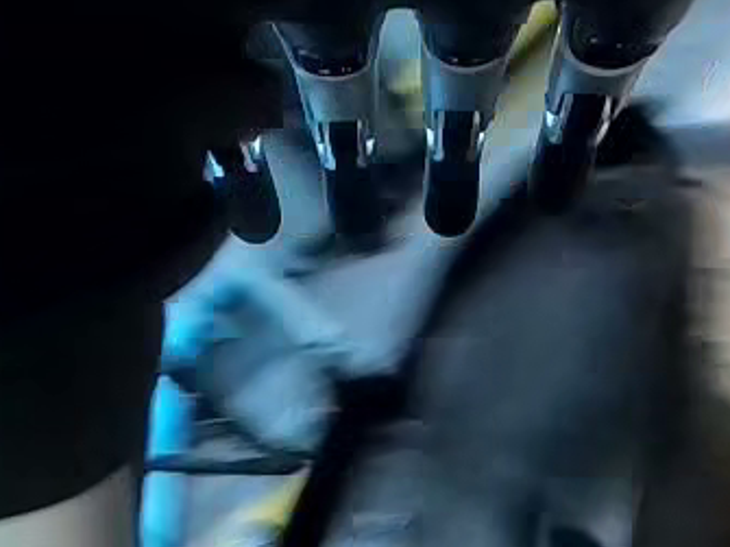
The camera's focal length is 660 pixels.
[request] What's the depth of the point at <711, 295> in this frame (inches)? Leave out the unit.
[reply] 5.8
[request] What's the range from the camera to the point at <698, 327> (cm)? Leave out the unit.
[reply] 12.6
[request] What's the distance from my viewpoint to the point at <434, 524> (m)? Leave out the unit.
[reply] 0.129
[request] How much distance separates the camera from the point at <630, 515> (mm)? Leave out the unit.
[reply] 100
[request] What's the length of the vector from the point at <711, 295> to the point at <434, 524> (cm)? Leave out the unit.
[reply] 8.2
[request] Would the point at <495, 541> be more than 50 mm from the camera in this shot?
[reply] yes
